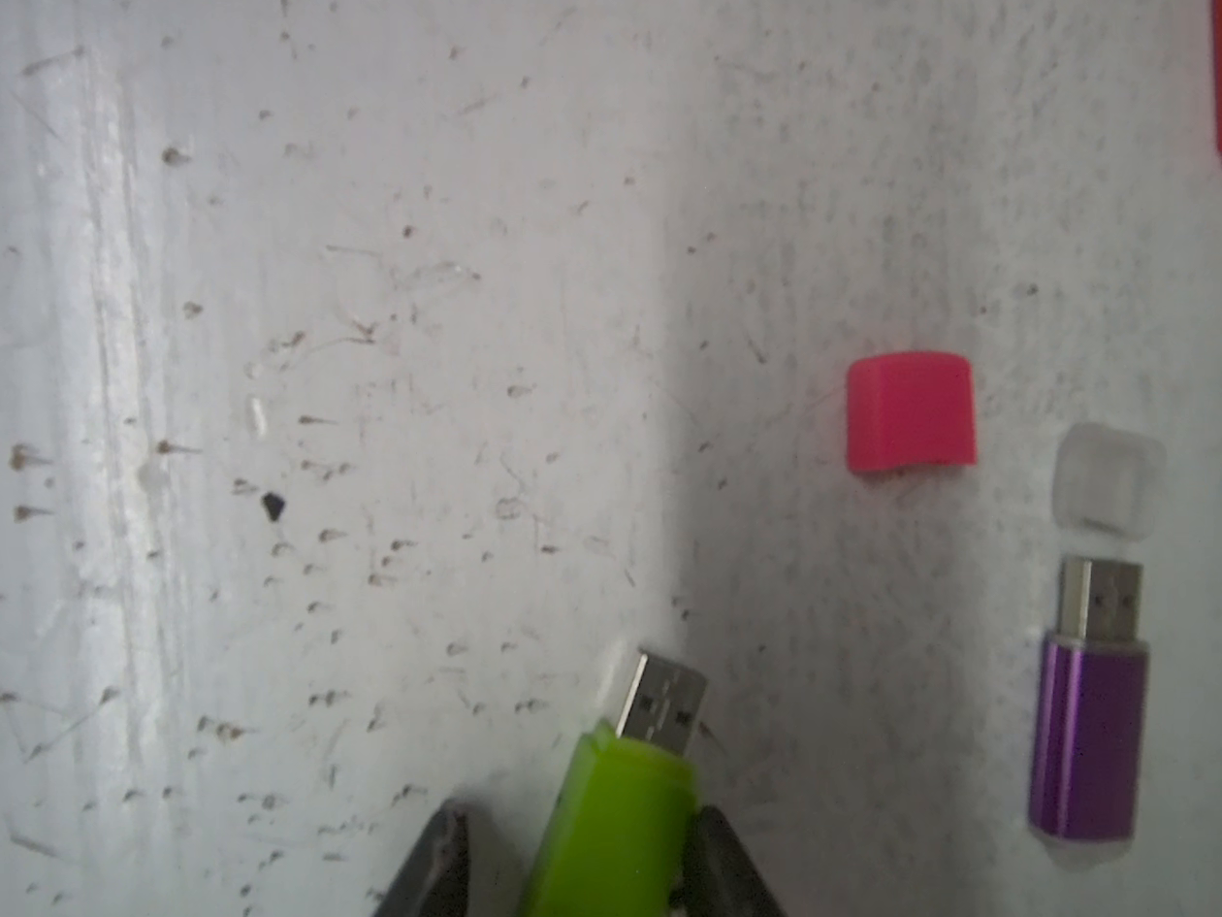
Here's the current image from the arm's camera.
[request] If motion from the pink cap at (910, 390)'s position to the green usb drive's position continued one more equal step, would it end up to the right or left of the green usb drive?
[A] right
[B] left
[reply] [B]
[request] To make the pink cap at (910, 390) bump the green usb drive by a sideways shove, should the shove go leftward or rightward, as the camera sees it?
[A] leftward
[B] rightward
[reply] [A]
